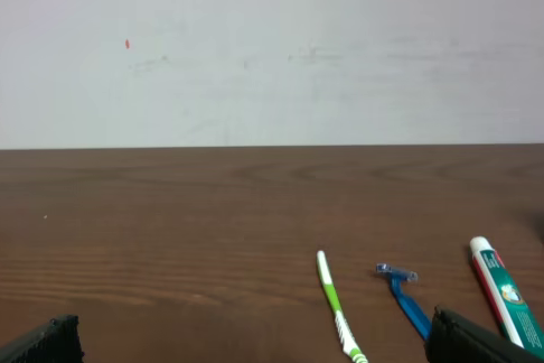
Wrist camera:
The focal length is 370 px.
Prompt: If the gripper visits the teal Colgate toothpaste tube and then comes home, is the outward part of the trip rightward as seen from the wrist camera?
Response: yes

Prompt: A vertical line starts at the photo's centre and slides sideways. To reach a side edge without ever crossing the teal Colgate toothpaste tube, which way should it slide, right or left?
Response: left

